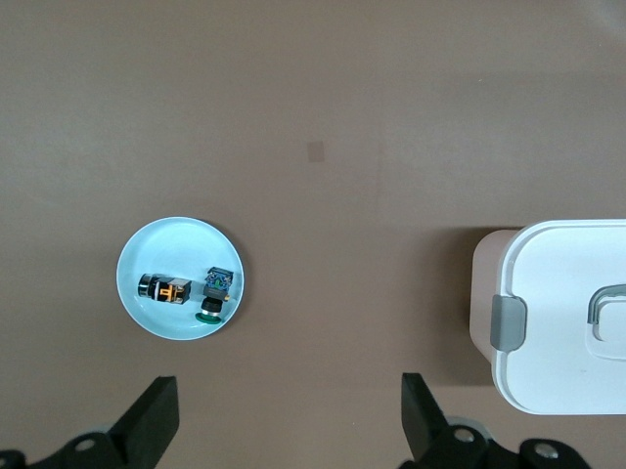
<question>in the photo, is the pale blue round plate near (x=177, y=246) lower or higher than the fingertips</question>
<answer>In the photo, the pale blue round plate near (x=177, y=246) appears higher than the fingertips.</answer>
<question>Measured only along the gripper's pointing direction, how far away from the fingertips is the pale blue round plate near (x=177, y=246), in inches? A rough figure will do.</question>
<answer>Something like 16 in.</answer>
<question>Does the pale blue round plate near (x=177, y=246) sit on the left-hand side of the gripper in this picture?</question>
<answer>Yes</answer>
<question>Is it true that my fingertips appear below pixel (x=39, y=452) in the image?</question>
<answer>No.</answer>
